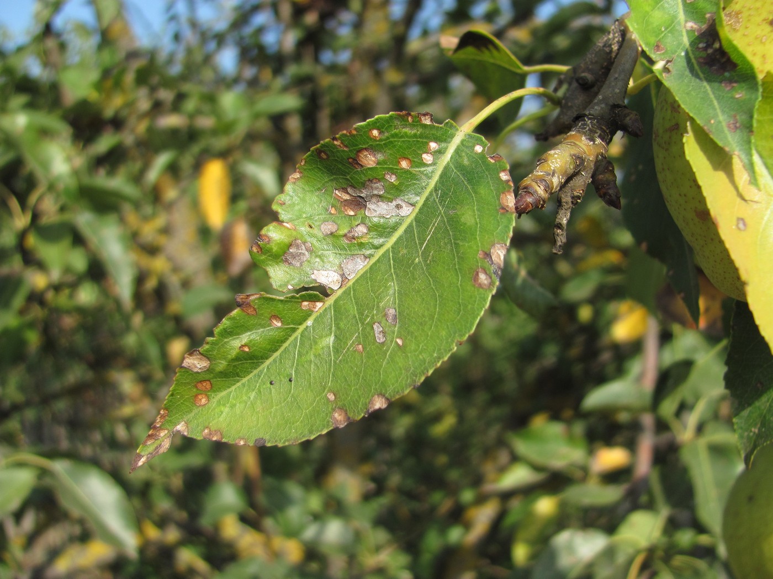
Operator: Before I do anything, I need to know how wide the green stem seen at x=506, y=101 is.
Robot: 0.2 centimeters
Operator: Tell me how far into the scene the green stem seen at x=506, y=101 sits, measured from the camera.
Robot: 21.5 centimeters
